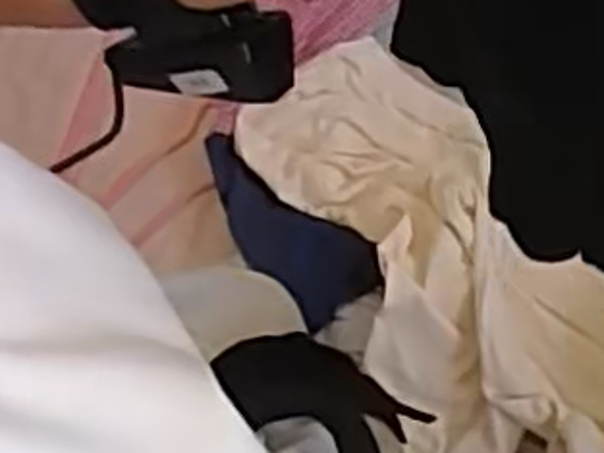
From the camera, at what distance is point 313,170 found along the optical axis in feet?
3.314

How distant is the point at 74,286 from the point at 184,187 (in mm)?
673

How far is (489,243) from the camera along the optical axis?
971 millimetres

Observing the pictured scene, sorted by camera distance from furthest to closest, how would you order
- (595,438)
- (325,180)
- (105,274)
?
(325,180) → (595,438) → (105,274)

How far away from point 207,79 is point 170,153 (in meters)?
0.603

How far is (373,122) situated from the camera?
1039mm

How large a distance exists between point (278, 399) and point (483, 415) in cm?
53.9

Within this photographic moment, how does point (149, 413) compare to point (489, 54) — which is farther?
point (489, 54)

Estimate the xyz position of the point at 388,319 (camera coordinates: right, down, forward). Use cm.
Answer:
(7.0, 7.5, 94.4)

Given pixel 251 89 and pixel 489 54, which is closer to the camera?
pixel 251 89

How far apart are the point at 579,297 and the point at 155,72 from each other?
0.602 metres

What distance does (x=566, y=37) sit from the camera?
55.7 centimetres

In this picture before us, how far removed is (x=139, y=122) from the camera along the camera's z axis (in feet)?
3.484

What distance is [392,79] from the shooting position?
1.050 meters

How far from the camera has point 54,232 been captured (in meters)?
0.390

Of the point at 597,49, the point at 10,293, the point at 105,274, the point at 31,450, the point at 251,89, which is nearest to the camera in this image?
the point at 31,450

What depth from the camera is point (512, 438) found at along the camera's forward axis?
0.941 m

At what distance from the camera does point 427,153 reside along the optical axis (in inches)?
40.46

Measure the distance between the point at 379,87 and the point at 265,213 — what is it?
5.93 inches

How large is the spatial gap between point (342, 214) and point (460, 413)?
0.196 metres

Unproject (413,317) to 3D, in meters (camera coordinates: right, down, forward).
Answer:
(0.090, 0.073, 0.939)

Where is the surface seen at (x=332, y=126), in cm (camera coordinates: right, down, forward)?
(2.8, -8.7, 103.1)

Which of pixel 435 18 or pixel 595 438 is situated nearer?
pixel 435 18
